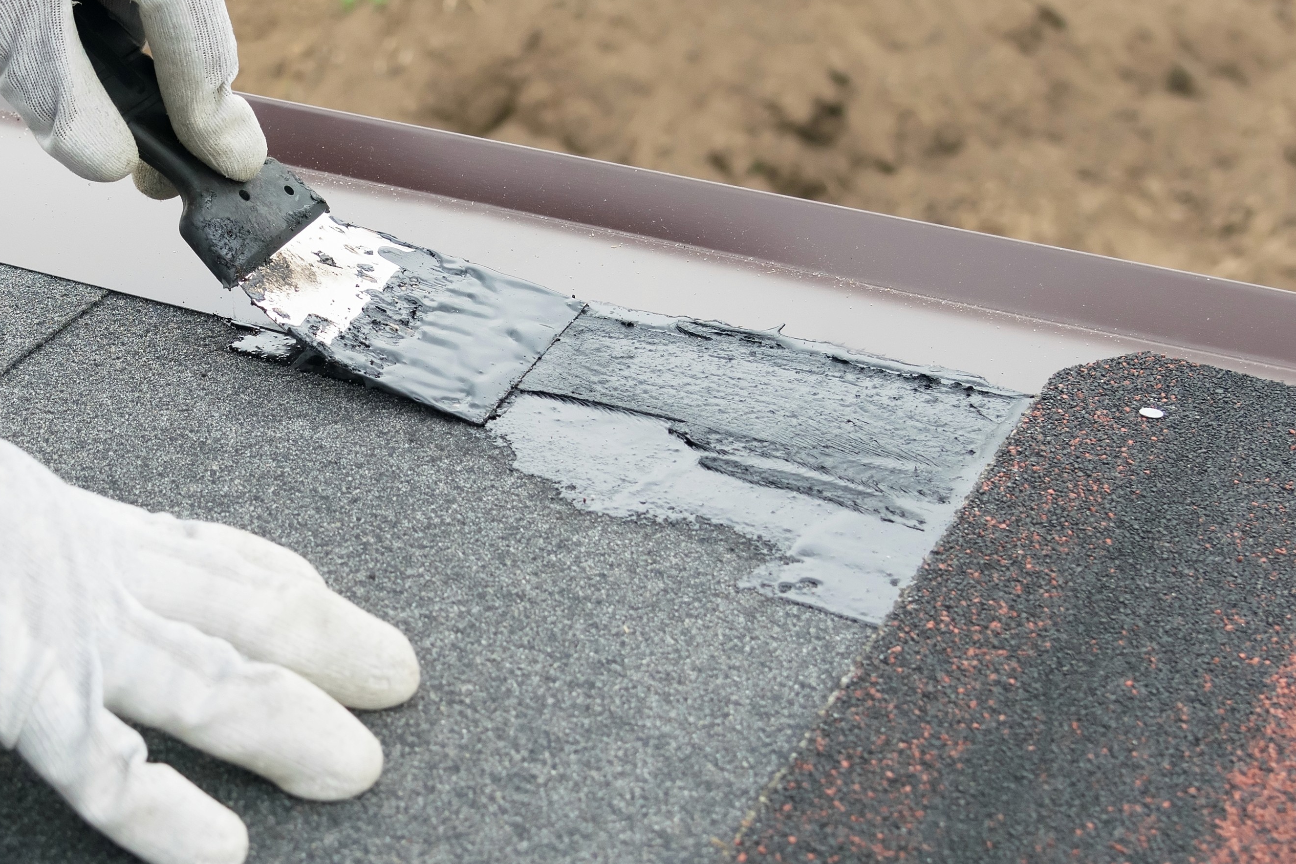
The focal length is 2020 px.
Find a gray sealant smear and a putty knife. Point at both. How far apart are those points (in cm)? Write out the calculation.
Gray sealant smear: pixel (690, 424), depth ≈ 63.3 cm
Putty knife: pixel (328, 257), depth ≈ 66.6 cm
Difference in the image plane ≈ 12.7 cm
Depth difference = 66.6 − 63.3 = 3.3 cm
Total distance = √(difference in the image plane² + depth difference²) = √(12.7² + 3.3²) = 13.1 cm
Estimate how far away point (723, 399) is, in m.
0.64
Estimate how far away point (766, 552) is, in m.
0.58
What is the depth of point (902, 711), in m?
0.52
